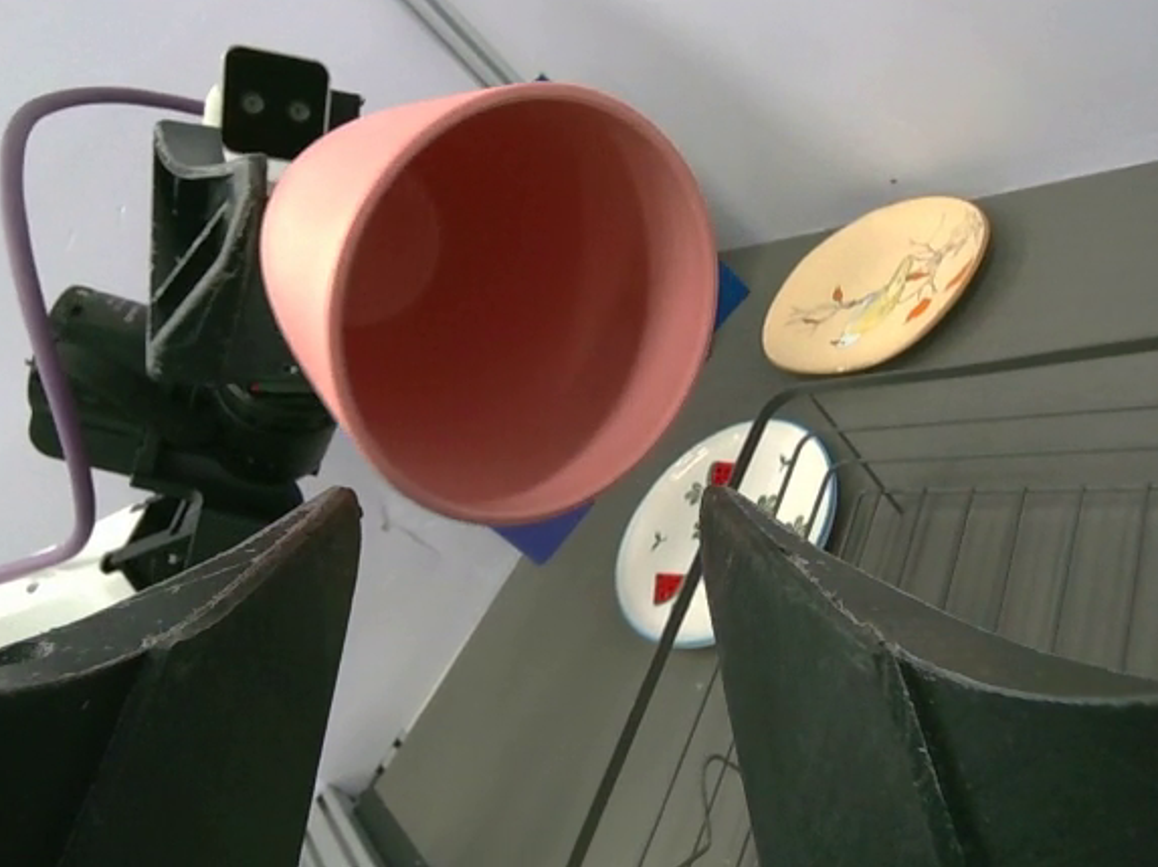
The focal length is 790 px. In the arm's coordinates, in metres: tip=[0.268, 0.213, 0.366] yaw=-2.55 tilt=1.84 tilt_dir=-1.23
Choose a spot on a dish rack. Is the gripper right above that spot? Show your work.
Dish rack: pixel (1019, 490)
Going straight down, the gripper lands at: (529, 504)
Gap right in the picture ≈ 0.090 m
Gap up in the picture ≈ 0.265 m
Picture right, in the arm's axes = (cos(yaw), sin(yaw)) = (cos(-2.55), sin(-2.55)) = (-0.830, -0.558)
Picture up, in the arm's axes = (-sin(yaw), cos(yaw)) = (0.558, -0.830)
Move = gap right × picture right + gap up × picture up = 0.090 × (-0.830, -0.558) + 0.265 × (0.558, -0.830) = (0.073, -0.270) m
Goal = tip + move = (0.268, 0.213) + (0.073, -0.270) = (0.341, -0.057) m
Distance to move = √(0.073² + (-0.270)²) = 0.280 m
Lined up (within 0.02 m)? 0.280 ≥ 0.02, so no
